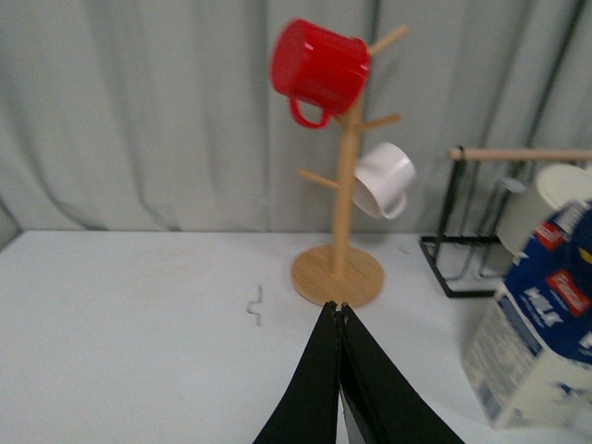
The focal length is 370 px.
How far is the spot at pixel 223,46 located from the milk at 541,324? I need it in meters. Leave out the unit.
0.411
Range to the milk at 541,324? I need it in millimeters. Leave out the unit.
279
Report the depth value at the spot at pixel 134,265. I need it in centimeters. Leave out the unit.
52.6
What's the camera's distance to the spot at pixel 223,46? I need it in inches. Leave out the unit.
16.4
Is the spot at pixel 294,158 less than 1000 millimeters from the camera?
yes
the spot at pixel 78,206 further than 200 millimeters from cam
yes
